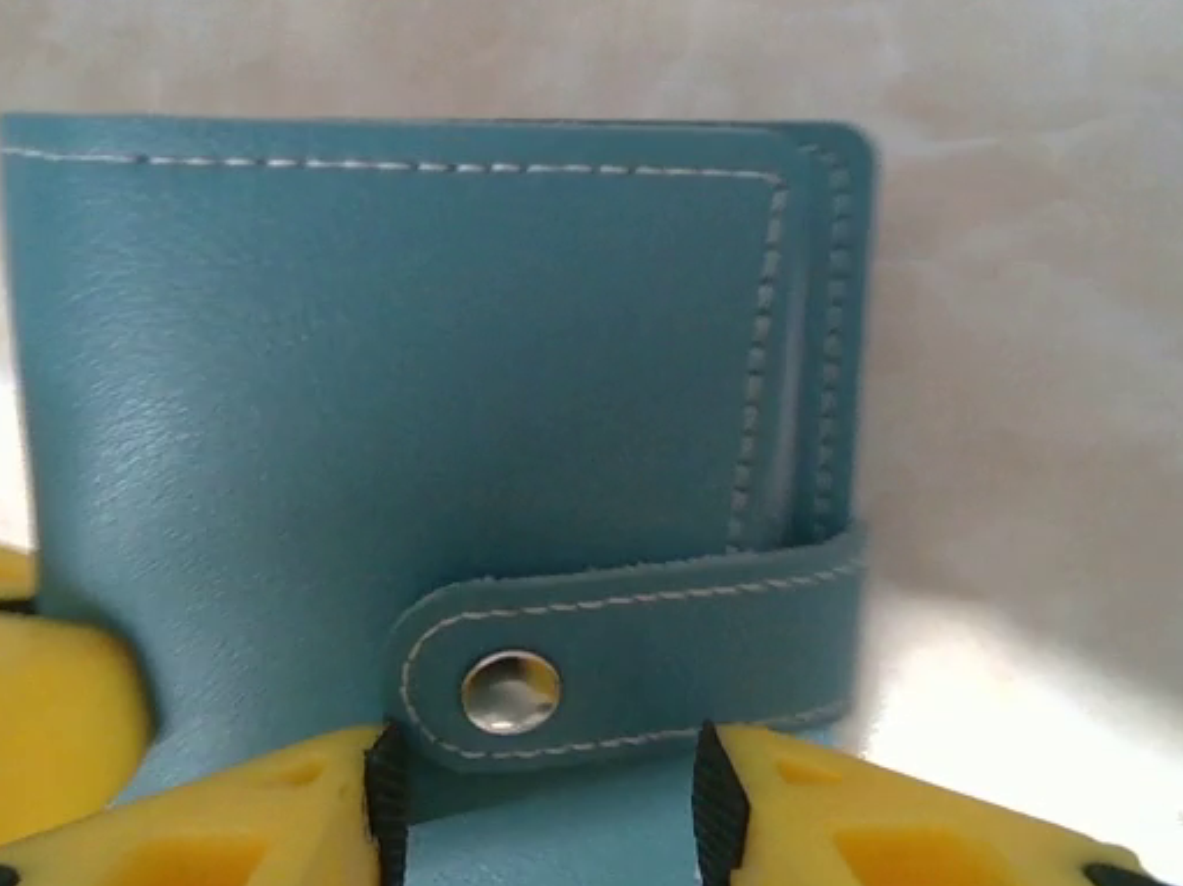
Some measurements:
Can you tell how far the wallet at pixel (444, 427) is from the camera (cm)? 8.5 cm
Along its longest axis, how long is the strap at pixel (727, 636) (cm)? 4.9 cm
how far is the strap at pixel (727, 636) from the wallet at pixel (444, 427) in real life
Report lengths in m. 0.036 m
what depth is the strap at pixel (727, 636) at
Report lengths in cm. 9.2 cm
